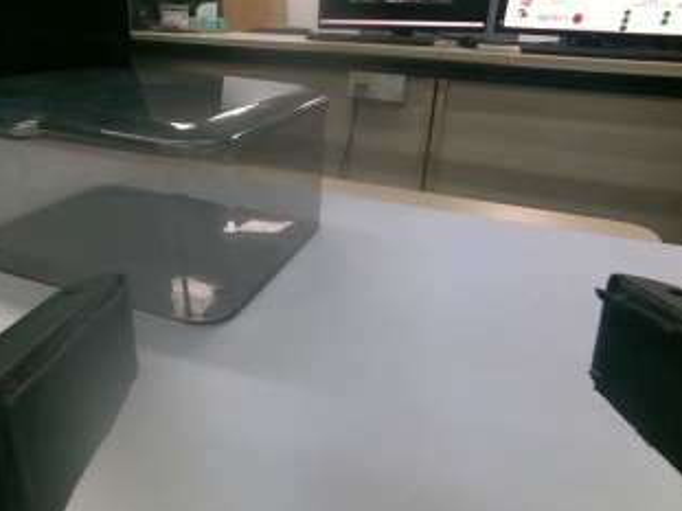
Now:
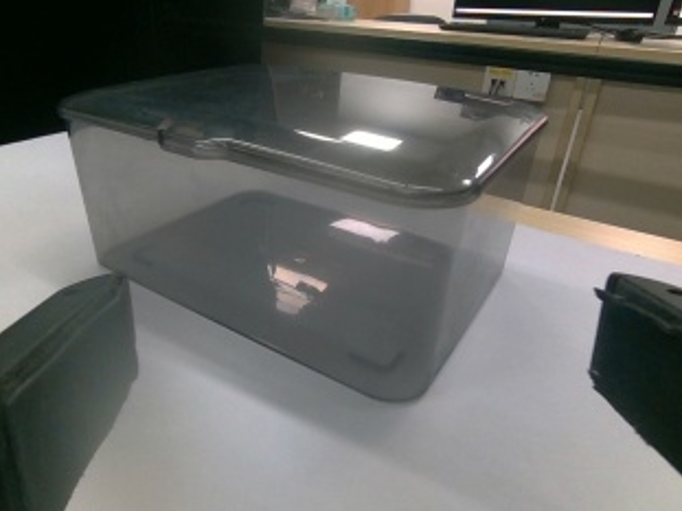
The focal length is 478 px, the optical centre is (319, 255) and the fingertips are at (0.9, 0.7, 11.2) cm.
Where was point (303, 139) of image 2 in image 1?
[102, 116]
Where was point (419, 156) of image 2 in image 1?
[196, 120]
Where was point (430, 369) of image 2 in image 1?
[238, 296]
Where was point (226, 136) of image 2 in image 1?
[37, 118]
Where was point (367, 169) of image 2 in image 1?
[147, 133]
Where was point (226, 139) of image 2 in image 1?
[38, 121]
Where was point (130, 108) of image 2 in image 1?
out of view
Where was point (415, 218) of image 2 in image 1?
[194, 171]
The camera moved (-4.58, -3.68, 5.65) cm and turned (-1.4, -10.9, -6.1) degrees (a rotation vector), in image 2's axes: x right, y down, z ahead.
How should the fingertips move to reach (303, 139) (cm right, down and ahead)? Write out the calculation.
Same point in image 1: (102, 116)
Lens distortion: small
With the camera's turn undone = (102, 116) rotated by (1.4, 10.9, 6.1) degrees = (218, 96)
Parallax in x = 218 - 303 = -85 px
Pixels from centre = 218 - 319 = -101 px
Depth = (focal length × move right - pixels from centre × move ahead) / parallax = (478 × (-4.58) - (-101) × 5.65) / (-85) = (-2189.24 - (-570.65)) / (-85) = -1618.59 / (-85) = 19.0 cm
Right of the camera = (x - centre x) × depth / focal length = (303 - 319) × 19.0 / 478 = -0.6 cm
Down from the camera = (y - centre y) × depth / focal length = (139 - 255) × 19.0 / 478 = -4.6 cm
From the fingertips = (right, down, depth) - fingertips = (-0.6, -4.6, 19.0) - (0.9, 0.7, 11.2) = (-1.5, -5.3, 7.8) cm
Between the fingers? no
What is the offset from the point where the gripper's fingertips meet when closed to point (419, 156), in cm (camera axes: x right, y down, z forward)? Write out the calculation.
Same point in image 1: (196, 120)
Lens distortion: small
With the camera's turn undone = (196, 120) rotated by (1.4, 10.9, 6.1) degrees = (304, 104)
Parallax in x = 304 - 419 = -115 px
Pixels from centre = 304 - 319 = -15 px
Depth = (focal length × move right - pixels from centre × move ahead) / parallax = (478 × (-4.58) - (-15) × 5.65) / (-115) = (-2189.24 - (-84.75)) / (-115) = -2104.49 / (-115) = 18.3 cm
Right of the camera = (x - centre x) × depth / focal length = (419 - 319) × 18.3 / 478 = 3.8 cm
Down from the camera = (y - centre y) × depth / focal length = (156 - 255) × 18.3 / 478 = -3.8 cm
From the fingertips = (right, down, depth) - fingertips = (3.8, -3.8, 18.3) - (0.9, 0.7, 11.2) = (2.9, -4.5, 7.1) cm
Between the fingers? no
